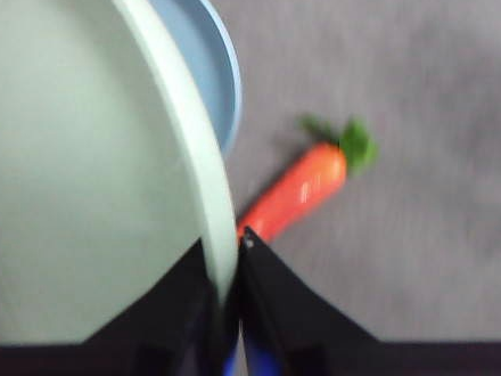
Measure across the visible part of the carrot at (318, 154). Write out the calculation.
Real size ≈ 13.9 cm
Edges: (246, 213), (360, 122)
Size in pixels = sqrt((360 - 246)^2 + (213 - 122)^2) = 146 px
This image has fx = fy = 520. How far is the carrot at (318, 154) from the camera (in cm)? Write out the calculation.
Distance = focal length * real size / size in pixels = 520 * 13.9 / 146 = 49.5 cm
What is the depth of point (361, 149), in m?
0.481
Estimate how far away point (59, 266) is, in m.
0.185
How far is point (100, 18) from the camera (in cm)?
14.9
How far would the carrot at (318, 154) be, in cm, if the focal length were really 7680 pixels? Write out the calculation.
Distance = focal length * real size / size in pixels = 7680 * 13.9 / 146 = 731.2 cm
